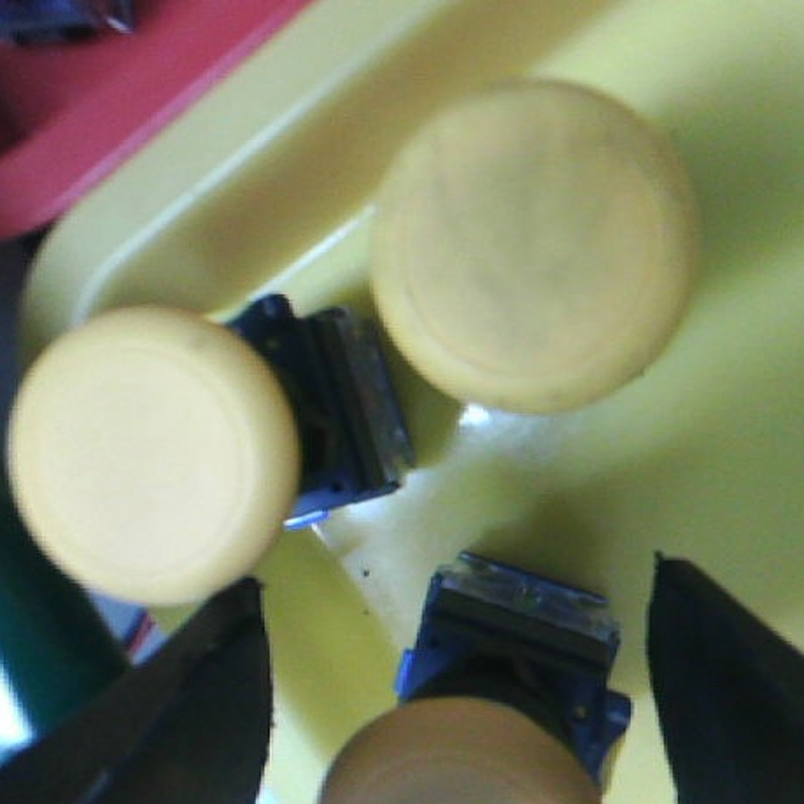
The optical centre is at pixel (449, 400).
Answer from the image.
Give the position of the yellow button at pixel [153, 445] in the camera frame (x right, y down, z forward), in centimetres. (-3.7, 0.6, 10.8)
